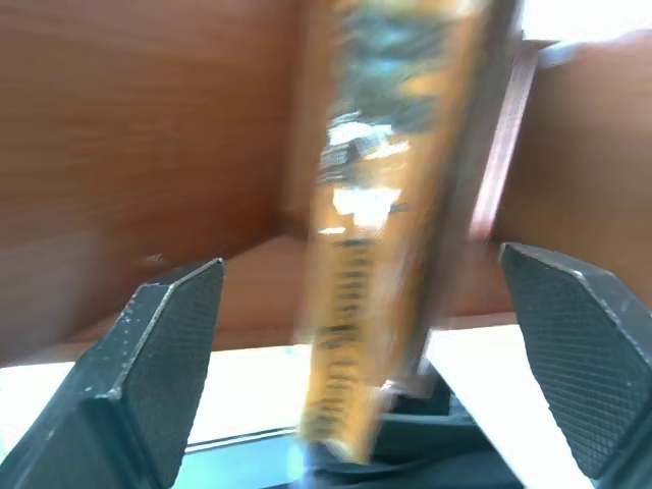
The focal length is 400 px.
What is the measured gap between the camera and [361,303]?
0.09m

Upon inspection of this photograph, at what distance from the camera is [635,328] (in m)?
0.07

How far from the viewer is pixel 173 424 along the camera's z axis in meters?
0.07

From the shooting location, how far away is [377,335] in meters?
0.09

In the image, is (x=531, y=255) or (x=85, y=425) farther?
(x=531, y=255)

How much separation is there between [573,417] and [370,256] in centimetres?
4.9

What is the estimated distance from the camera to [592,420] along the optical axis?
0.07 m

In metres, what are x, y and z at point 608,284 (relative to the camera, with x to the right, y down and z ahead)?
(0.053, 0.007, 0.075)

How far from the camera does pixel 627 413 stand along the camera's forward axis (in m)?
0.06

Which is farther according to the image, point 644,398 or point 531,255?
point 531,255

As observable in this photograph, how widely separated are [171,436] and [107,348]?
0.068 ft

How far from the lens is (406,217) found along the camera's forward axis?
8.5 centimetres

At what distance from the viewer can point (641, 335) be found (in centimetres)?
6.4

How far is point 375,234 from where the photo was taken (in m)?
0.09

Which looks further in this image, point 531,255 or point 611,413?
point 531,255

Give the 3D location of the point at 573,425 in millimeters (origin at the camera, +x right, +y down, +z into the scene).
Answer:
(46, 34, 74)

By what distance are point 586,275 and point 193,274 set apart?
0.08 metres

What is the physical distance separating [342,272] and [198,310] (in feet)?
0.10

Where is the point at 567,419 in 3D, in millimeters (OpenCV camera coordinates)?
(46, 33, 76)

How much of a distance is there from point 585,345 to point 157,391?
0.08m

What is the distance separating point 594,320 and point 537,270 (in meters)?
0.02
